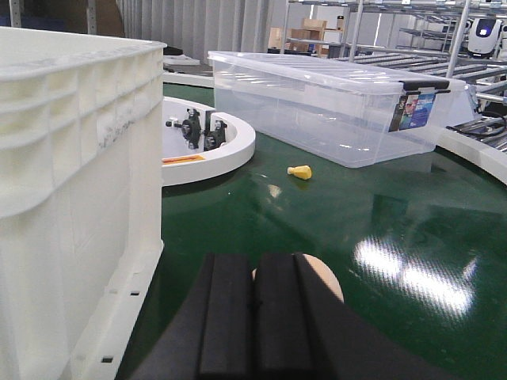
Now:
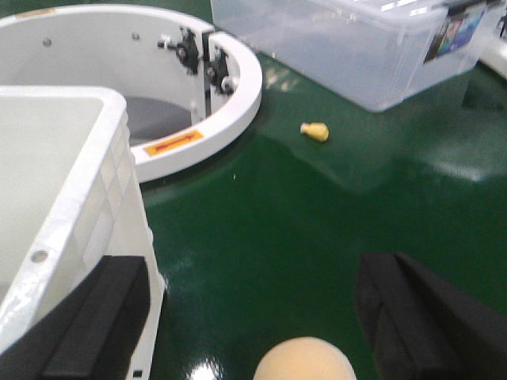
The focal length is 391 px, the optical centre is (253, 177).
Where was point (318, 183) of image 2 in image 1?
[302, 203]
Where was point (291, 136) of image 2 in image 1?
[280, 175]
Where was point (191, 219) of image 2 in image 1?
[189, 215]
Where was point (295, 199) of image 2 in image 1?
[282, 210]
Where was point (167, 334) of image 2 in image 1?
[163, 278]
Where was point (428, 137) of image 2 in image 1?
[398, 184]
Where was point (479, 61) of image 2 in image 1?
[437, 145]
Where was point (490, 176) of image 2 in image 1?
[451, 209]
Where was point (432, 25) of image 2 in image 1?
[392, 94]
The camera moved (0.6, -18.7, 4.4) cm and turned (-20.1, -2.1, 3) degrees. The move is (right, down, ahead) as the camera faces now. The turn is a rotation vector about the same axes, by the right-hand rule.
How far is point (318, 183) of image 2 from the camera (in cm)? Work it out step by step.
Same point in image 1: (302, 203)
Lens distortion: small
Without the rotation = (302, 203) rotated by (20.1, 2.1, -3) degrees = (317, 59)
Shift in y = 59 − 183 = -124 px
Pixels from centre = 59 − 177 = -118 px
Depth = (focal length × move down − pixels from centre × move ahead) ÷ shift = (391 × (-18.7) − (-118) × 4.4) ÷ (-124) = (-7311.7 − (-519.2)) ÷ (-124) = -6792.5 ÷ (-124) = 54.8 cm
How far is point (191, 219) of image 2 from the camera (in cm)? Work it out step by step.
Same point in image 1: (189, 215)
Lens distortion: small
Without the rotation = (189, 215) rotated by (20.1, 2.1, -3) degrees = (201, 79)
Shift in y = 79 − 219 = -140 px
Pixels from centre = 79 − 177 = -98 px
Depth = (focal length × move down − pixels from centre × move ahead) ÷ shift = (391 × (-18.7) − (-98) × 4.4) ÷ (-140) = (-7311.7 − (-431.2)) ÷ (-140) = -6880.5 ÷ (-140) = 49.1 cm
